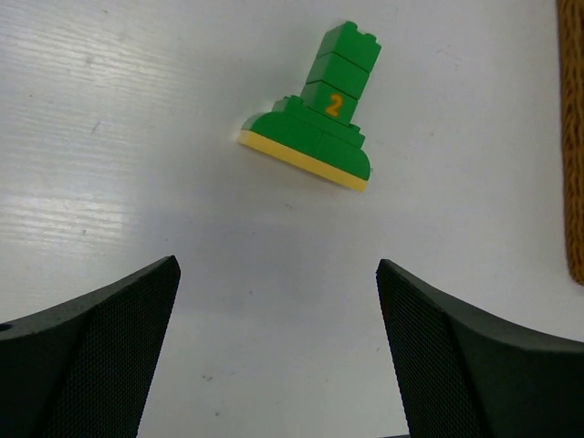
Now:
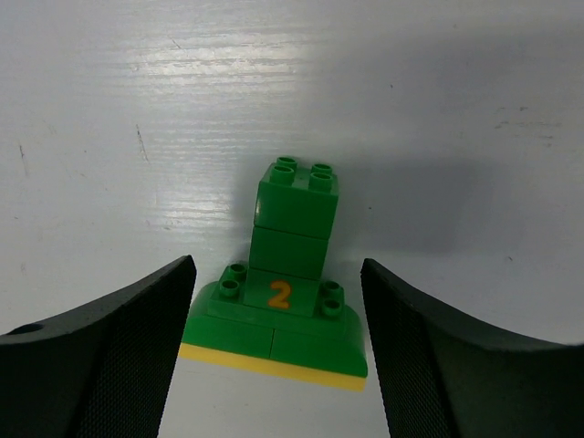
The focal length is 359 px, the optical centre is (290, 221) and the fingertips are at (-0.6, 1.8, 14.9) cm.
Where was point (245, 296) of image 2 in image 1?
[312, 101]
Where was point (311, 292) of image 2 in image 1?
[351, 108]
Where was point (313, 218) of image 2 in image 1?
[365, 56]
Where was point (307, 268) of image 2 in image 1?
[354, 90]
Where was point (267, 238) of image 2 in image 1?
[337, 62]
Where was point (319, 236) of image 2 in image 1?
[366, 69]
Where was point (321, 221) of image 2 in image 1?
[369, 59]
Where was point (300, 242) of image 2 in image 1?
[355, 70]
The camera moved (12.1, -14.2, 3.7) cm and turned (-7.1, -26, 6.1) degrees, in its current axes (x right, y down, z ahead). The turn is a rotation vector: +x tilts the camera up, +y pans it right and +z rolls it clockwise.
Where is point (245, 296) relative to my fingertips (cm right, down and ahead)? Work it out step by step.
Match in image 1: (312, 101)
Lens distortion: small
Without the rotation = (312, 101) rotated by (7.1, 26, -6.1) degrees = (480, 15)
Parallax in y = 15 - 296 = -281 px
Pixels from centre = 15 - 221 = -206 px
Depth = (focal length * move down - pixels from centre * move ahead) / parallax = (359 * (-14.2) - (-206) * 3.7) / (-281) = (-5097.8 - (-762.2)) / (-281) = -4335.6 / (-281) = 15.4 cm
Right of the camera = (x - centre x) * depth / focal length = (245 - 290) * 15.4 / 359 = -1.9 cm
Down from the camera = (y - centre y) * depth / focal length = (296 - 221) * 15.4 / 359 = 3.2 cm
Offset = (right, down, depth) - fingertips = (-1.9, 3.2, 15.4) - (-0.6, 1.8, 14.9) = (-1.3, 1.4, 0.5) cm
Between the fingers? maybe
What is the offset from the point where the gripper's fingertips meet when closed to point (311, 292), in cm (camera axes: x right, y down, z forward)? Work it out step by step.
Match in image 1: (351, 108)
Lens distortion: small
Without the rotation = (351, 108) rotated by (7.1, 26, -6.1) degrees = (537, 8)
Parallax in y = 8 - 292 = -284 px
Pixels from centre = 8 - 221 = -213 px
Depth = (focal length * move down - pixels from centre * move ahead) / parallax = (359 * (-14.2) - (-213) * 3.7) / (-284) = (-5097.8 - (-788.1)) / (-284) = -4309.7 / (-284) = 15.2 cm
Right of the camera = (x - centre x) * depth / focal length = (311 - 290) * 15.2 / 359 = 0.9 cm
Down from the camera = (y - centre y) * depth / focal length = (292 - 221) * 15.2 / 359 = 3.0 cm
Offset = (right, down, depth) - fingertips = (0.9, 3.0, 15.2) - (-0.6, 1.8, 14.9) = (1.5, 1.2, 0.3) cm
Between the fingers? maybe
